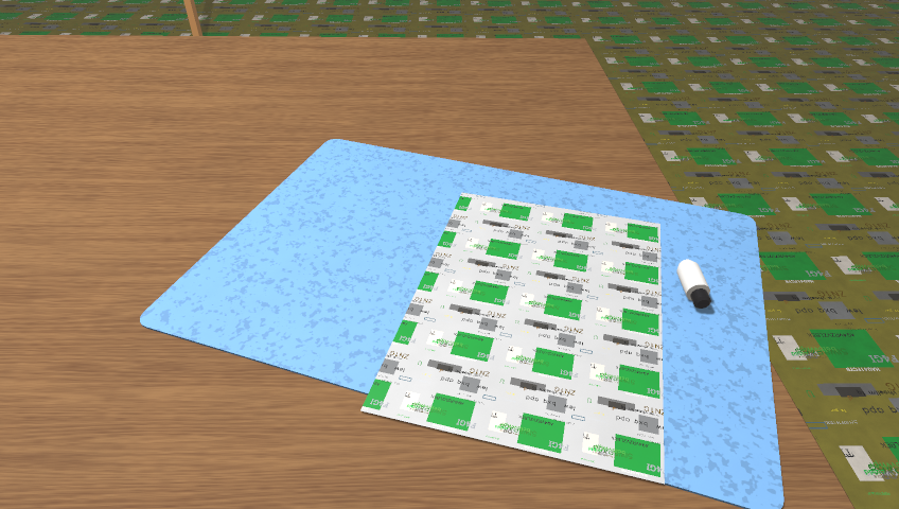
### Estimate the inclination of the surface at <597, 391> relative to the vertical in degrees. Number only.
90

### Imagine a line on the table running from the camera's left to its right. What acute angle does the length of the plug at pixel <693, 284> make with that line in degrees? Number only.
88

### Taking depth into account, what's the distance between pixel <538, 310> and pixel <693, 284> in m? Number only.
0.14

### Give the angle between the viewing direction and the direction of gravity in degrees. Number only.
51

